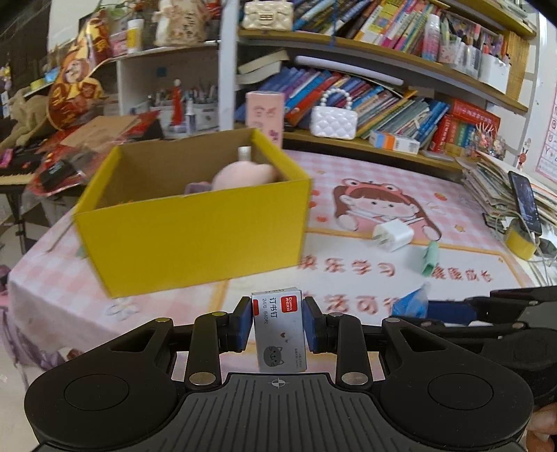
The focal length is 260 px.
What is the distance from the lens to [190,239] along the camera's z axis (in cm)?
24.2

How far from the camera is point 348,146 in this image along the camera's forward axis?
659 millimetres

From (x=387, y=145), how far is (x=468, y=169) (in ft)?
0.897

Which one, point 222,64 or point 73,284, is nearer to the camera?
point 73,284

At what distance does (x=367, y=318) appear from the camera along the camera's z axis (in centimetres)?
26.6

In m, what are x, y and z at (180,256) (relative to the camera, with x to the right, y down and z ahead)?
(-0.101, 0.016, 0.250)

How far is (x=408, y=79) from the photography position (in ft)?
2.052

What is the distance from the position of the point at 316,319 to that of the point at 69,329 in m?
0.339

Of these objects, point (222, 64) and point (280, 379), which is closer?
point (280, 379)

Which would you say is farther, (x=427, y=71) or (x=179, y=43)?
(x=427, y=71)

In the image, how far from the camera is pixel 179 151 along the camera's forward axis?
37.6cm

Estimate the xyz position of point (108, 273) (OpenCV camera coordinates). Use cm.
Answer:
(-18.2, 3.6, 23.0)

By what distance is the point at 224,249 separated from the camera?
0.869 feet

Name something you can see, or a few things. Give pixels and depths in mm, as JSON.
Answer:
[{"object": "pink plush", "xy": [244, 176], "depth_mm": 298}, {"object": "small staple box", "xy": [279, 330], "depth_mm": 137}]

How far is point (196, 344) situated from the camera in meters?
0.076

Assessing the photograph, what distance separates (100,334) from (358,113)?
76.9 cm

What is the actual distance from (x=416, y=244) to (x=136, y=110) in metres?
0.928

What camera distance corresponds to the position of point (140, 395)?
49mm
